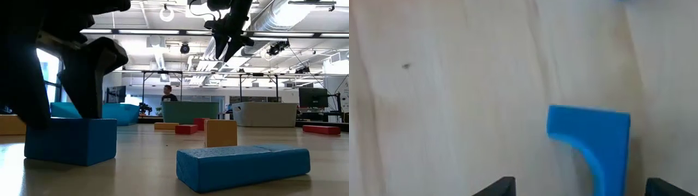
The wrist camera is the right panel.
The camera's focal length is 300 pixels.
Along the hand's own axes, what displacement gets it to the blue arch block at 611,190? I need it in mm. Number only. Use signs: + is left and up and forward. [-8, +3, -4]
